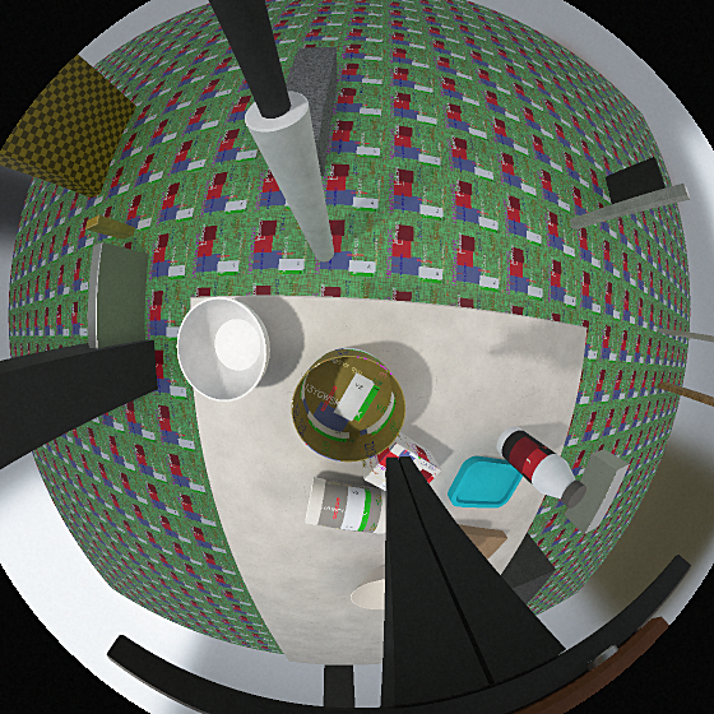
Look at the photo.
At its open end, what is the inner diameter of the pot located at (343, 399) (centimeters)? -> about 10.4 centimeters
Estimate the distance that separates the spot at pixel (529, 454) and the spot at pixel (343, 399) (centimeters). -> about 24.4 centimeters
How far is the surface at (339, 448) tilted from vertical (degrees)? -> about 1°
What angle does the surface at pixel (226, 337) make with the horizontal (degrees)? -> about 0°
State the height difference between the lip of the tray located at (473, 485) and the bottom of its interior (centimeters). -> about 0.8 centimeters
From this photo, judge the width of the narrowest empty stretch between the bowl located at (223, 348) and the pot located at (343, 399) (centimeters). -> about 3.7 centimeters
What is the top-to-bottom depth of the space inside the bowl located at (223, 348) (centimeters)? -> about 5.0 centimeters
